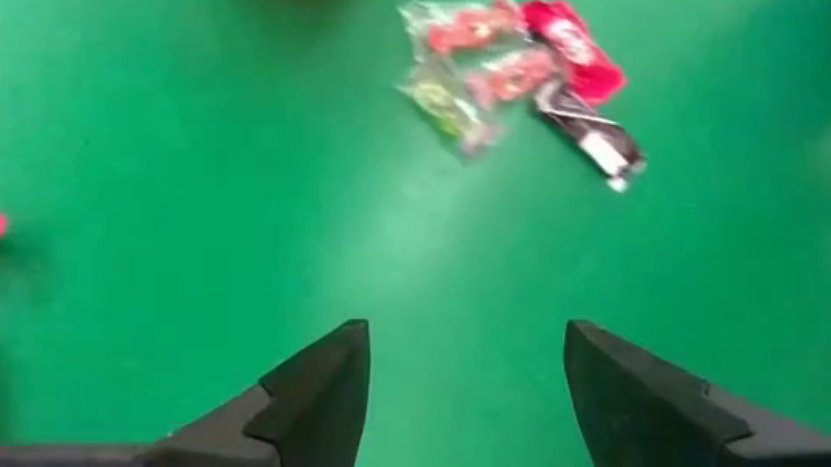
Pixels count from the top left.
- Which border of the frame, left or right, lies nearest the red candy located at (595, 76)? Format: JSON
- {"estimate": "right"}
- If a tag for the gripper must sit beside it facing the dark bar-shaped wrapper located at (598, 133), should it go on the gripper's right or left side? Format: JSON
- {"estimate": "right"}
- If a left-to-right scan line sweeps across the photo, does it pass the gripper after or before the dark bar-shaped wrapper? Format: JSON
- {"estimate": "before"}
